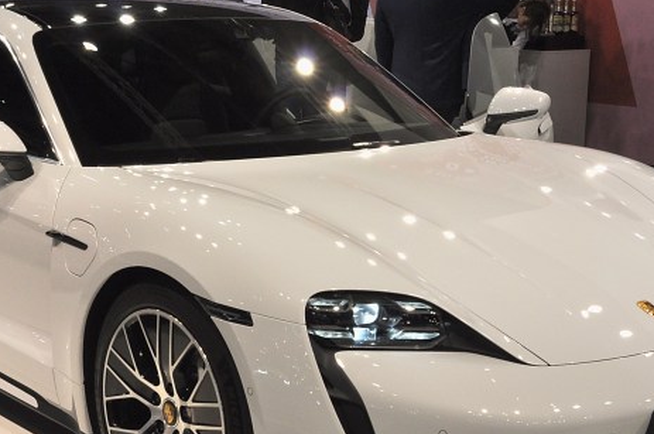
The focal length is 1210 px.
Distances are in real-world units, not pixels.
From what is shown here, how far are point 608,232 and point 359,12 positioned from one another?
469 cm

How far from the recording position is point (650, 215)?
124 inches

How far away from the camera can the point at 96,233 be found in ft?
9.46

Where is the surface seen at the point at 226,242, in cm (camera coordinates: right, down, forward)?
(-22, 6, 262)

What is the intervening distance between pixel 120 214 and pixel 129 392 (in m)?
0.43

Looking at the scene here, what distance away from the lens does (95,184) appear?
2.98m

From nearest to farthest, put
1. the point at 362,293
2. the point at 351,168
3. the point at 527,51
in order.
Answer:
1. the point at 362,293
2. the point at 351,168
3. the point at 527,51

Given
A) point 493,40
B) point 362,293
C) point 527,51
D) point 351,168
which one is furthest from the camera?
point 527,51

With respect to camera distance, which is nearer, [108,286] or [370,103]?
[108,286]

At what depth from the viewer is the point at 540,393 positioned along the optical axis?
240 cm

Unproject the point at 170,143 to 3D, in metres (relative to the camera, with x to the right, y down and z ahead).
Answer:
(-0.41, -0.19, 3.17)

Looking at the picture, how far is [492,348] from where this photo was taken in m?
2.45

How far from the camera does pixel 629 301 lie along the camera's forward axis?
8.83ft

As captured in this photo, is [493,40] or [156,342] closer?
[156,342]

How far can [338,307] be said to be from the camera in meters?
2.46

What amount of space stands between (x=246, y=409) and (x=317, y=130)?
1094 millimetres

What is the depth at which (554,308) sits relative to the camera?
2.58 metres

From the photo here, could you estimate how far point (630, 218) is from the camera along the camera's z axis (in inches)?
121

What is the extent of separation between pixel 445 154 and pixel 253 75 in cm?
60

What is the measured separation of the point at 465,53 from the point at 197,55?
2.77m

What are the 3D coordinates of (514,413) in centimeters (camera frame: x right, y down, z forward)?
(37, 38, 236)

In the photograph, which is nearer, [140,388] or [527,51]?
[140,388]

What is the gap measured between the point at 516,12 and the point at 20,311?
6.30 metres
